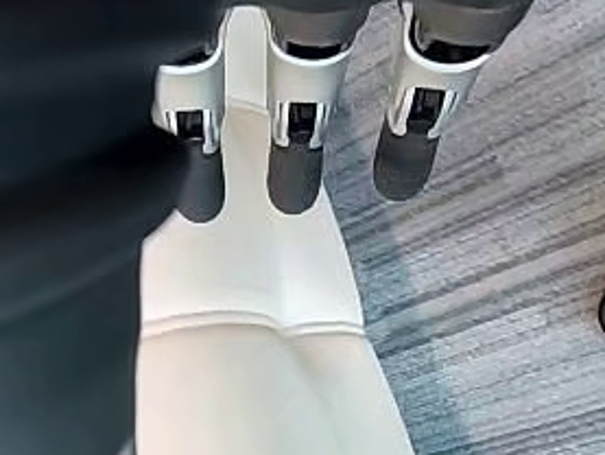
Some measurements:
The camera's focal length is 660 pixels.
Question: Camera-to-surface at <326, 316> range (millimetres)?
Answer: 464 millimeters

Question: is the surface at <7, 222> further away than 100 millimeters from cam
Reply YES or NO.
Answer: NO

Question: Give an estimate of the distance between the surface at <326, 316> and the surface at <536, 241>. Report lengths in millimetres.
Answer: 223 millimeters

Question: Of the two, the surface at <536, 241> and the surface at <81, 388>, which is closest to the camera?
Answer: the surface at <81, 388>

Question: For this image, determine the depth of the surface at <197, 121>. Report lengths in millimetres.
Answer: 139 millimeters

